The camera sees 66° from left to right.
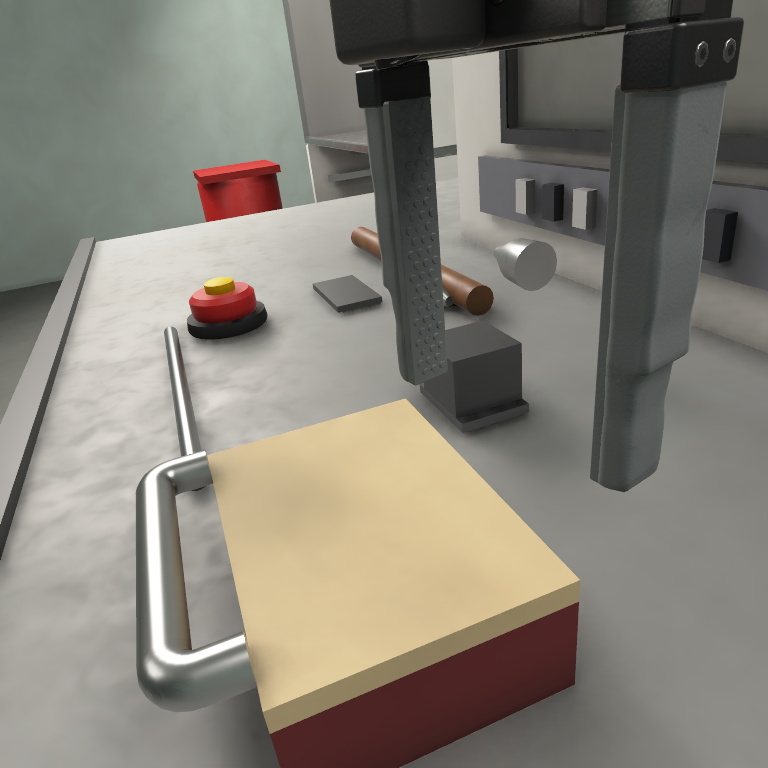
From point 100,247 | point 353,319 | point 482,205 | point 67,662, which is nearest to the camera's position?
point 67,662

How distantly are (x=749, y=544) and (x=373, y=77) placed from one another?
12.34 inches

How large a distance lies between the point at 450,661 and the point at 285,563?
83 millimetres

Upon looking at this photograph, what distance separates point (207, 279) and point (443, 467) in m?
0.753

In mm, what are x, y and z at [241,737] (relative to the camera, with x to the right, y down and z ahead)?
(-63, 157, 262)

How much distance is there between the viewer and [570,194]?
0.702 m

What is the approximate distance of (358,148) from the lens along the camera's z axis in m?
2.822

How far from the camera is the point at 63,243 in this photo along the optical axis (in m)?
4.253

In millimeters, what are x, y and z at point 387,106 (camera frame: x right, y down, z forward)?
(1, -86, 184)

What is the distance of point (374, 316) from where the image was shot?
0.722m

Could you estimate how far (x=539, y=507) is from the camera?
37.6cm

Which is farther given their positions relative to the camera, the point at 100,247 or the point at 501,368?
the point at 100,247

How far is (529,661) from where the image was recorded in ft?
0.811

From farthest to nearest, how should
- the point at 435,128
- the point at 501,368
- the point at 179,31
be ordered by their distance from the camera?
the point at 179,31 > the point at 435,128 > the point at 501,368

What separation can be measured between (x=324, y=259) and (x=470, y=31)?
2.909 ft

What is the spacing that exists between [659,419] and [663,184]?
63mm

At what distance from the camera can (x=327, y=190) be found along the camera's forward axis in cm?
394.2

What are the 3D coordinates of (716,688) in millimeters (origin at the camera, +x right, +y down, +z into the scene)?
(145, 133, 258)

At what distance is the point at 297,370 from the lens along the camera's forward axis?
605 mm

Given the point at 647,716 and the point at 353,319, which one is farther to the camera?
the point at 353,319

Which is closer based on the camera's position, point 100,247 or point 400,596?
point 400,596

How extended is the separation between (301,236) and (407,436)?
907mm

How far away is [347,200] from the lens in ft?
4.911
